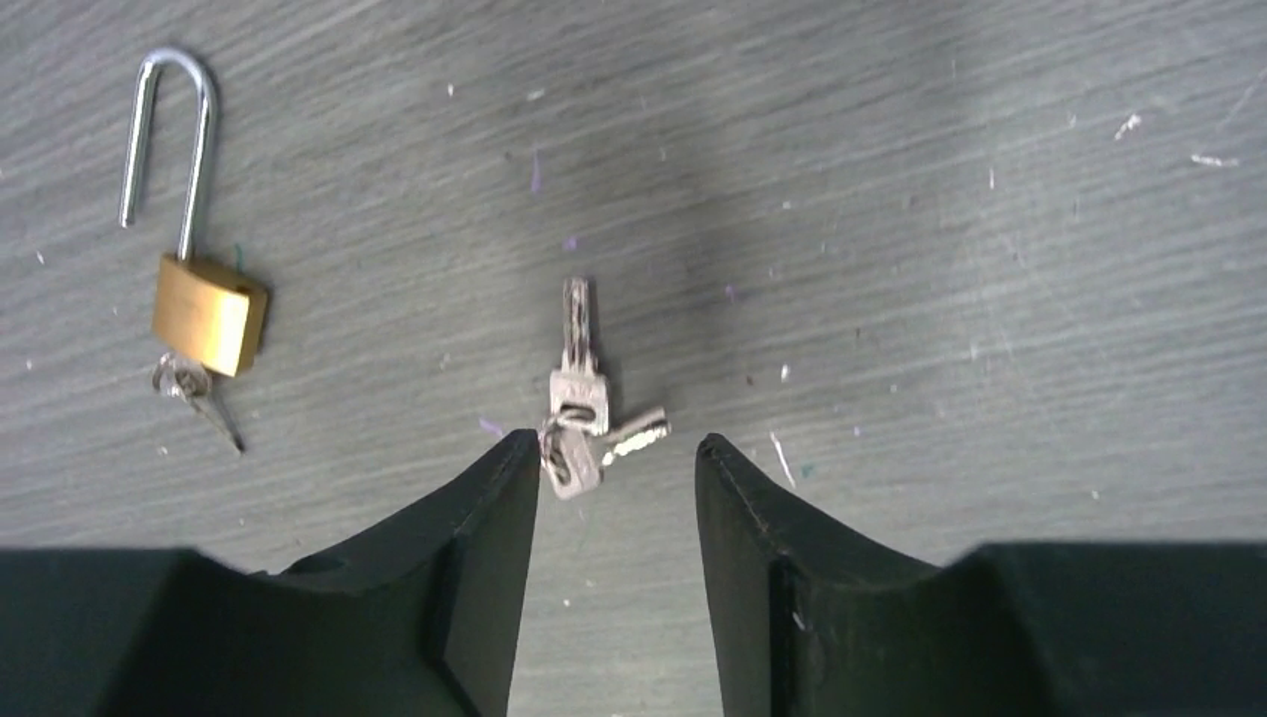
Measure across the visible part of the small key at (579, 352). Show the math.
Physical span ≈ 3.5 cm
Opposite edges: (579, 278), (579, 410)
Span in the image = 410 - 278 = 132 px
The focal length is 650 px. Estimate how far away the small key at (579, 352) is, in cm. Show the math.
Distance from the camera = focal length × physical span / span in the image = 650 × 3.5 / 132 = 17.2 cm
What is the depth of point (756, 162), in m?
0.147
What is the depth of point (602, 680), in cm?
21.4
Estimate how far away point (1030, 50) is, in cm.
12.9
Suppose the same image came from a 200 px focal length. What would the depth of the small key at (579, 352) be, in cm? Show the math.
Distance from the camera = focal length × physical span / span in the image = 200 × 3.5 / 132 = 5.3 cm
